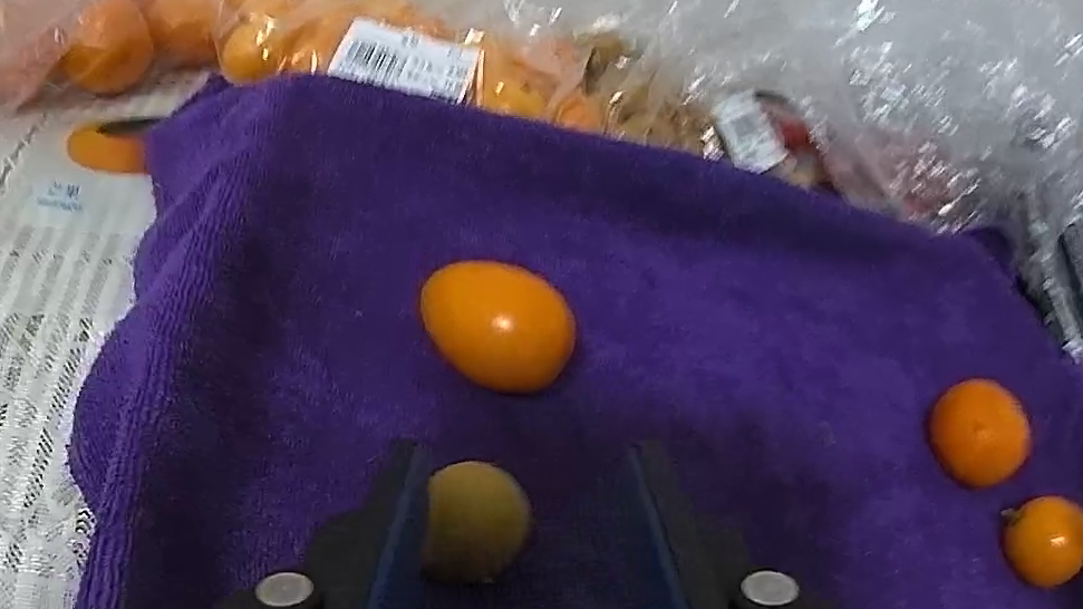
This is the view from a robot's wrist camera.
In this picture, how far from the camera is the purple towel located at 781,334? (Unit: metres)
about 0.240 metres
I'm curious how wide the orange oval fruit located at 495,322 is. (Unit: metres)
about 0.041 metres
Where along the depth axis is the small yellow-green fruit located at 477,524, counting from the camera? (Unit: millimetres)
about 131 millimetres
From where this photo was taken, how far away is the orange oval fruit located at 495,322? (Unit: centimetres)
about 16.8 centimetres
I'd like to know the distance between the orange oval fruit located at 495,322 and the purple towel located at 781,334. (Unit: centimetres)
about 12.4 centimetres
